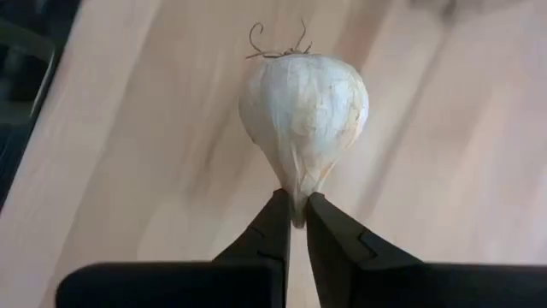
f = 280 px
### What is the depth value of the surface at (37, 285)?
18.5 centimetres

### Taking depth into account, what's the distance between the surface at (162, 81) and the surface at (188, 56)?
2.4 centimetres

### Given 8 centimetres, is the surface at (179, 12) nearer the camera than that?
No

